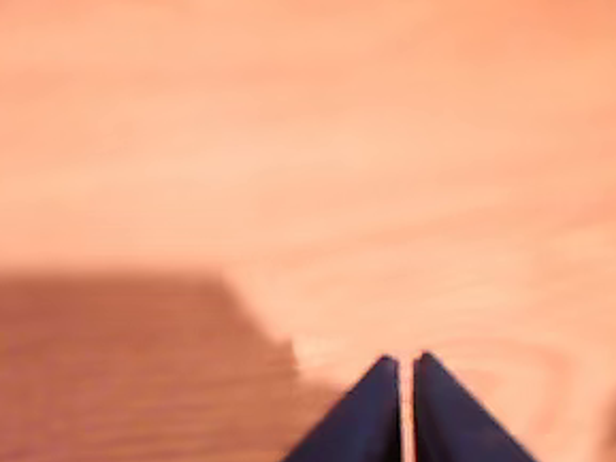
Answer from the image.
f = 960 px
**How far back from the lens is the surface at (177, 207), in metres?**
0.299 m.

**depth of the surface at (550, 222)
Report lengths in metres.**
0.316 m.

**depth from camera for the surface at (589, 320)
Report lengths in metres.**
0.302 m.

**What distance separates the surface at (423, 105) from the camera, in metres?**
0.328 m.

